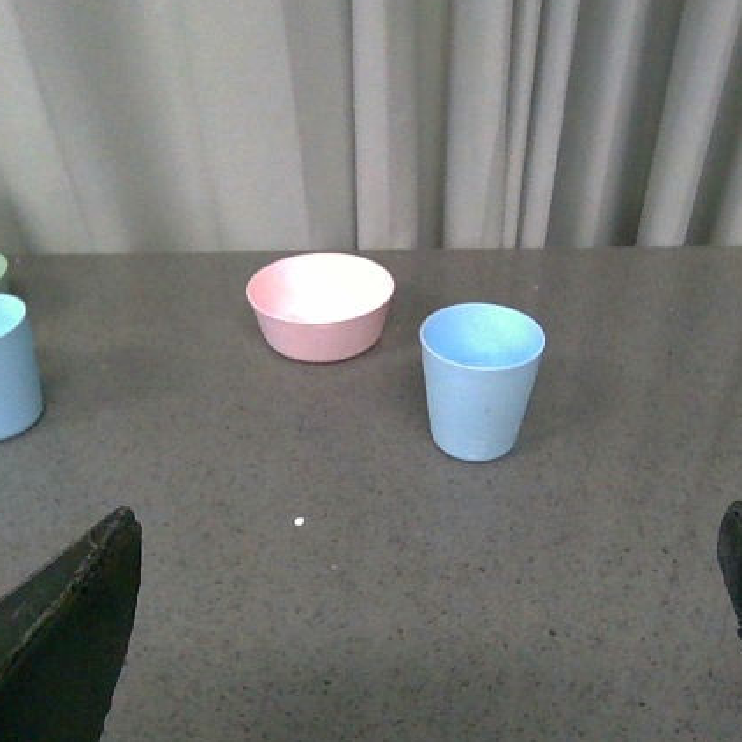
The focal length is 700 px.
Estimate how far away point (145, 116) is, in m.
0.687
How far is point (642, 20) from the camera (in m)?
0.620
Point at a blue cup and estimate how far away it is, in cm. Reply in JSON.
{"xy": [484, 349], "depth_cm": 47.9}
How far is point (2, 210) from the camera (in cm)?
74.7
